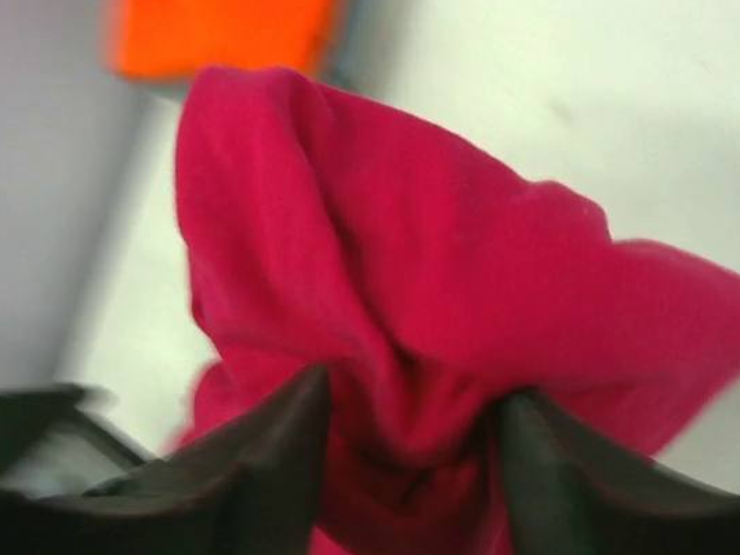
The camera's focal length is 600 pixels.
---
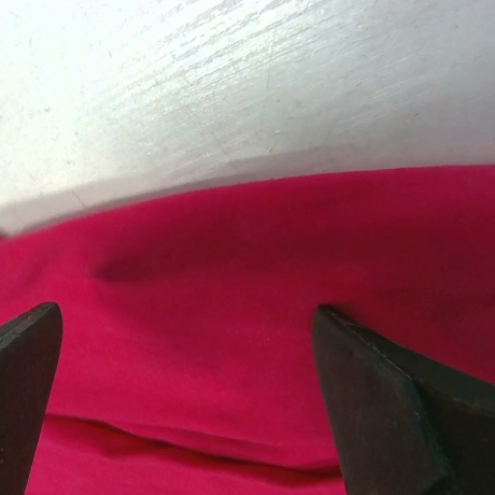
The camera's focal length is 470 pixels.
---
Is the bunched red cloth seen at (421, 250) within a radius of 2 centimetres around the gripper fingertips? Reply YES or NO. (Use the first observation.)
NO
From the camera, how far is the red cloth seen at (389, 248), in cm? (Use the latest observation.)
12.7 centimetres
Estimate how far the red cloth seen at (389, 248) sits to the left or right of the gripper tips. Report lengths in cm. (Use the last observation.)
5.6 centimetres to the right
